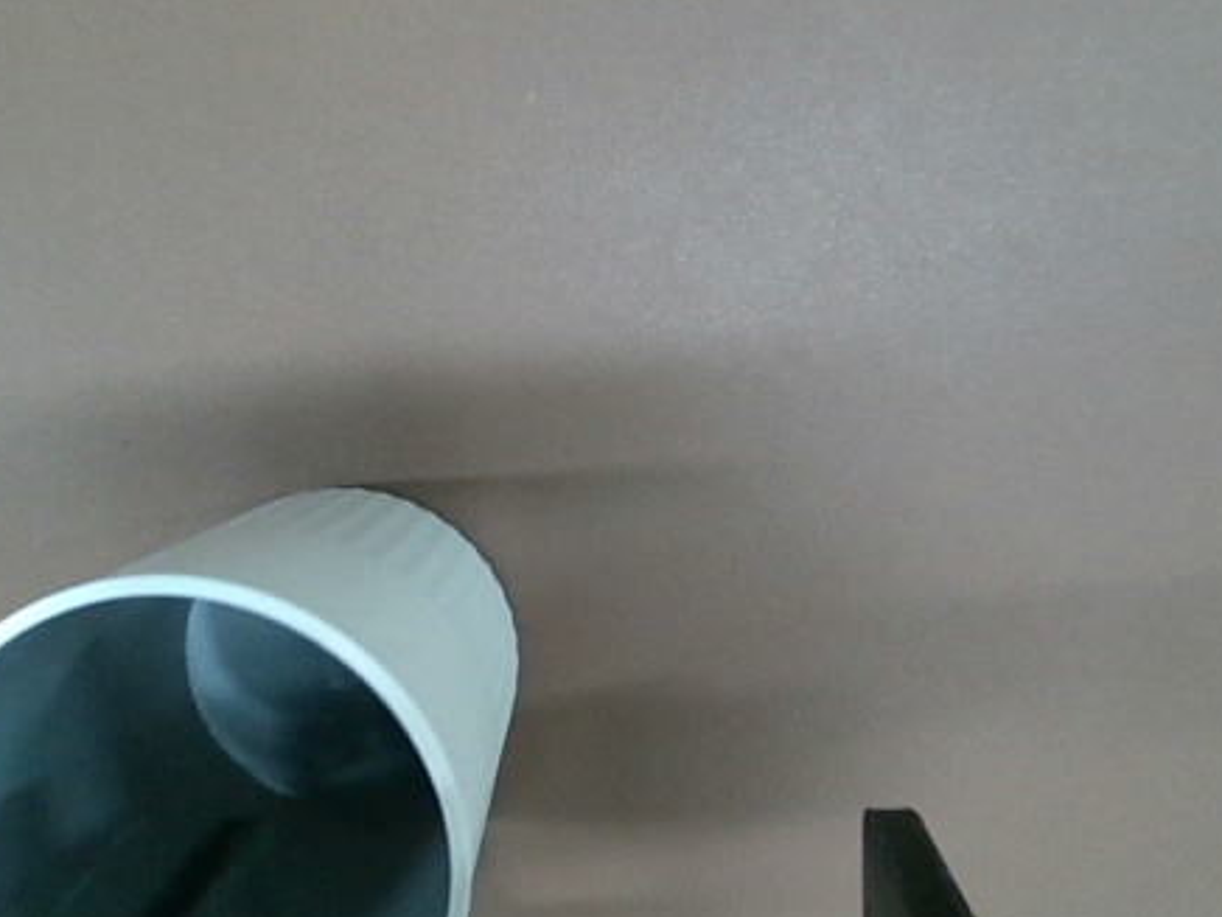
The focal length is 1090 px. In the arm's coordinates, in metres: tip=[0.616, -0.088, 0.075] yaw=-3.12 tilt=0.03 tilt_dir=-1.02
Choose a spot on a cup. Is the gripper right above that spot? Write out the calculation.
Cup: pixel (410, 612)
Spot straight below the gripper: (593, 681)
Gap right in the picture ~ -0.027 m
Gap up in the picture ~ 0.031 m
Picture right, in the arm's axes = (cos(yaw), sin(yaw)) = (cos(-3.12), sin(-3.12)) = (-1.000, -0.022)
Picture up, in the arm's axes = (-sin(yaw), cos(yaw)) = (0.022, -1.000)
Move = gap right * picture right + gap up * picture up = -0.027 * (-1.000, -0.022) + 0.031 * (0.022, -1.000) = (0.028, -0.030) m
Target = tip + move = (0.616, -0.088) + (0.028, -0.030) = (0.644, -0.118) m
Distance to move = sqrt(0.028**2 + (-0.030)**2) = 0.041 m
Lined up (within 0.02 m)? 0.041 >= 0.02, so no
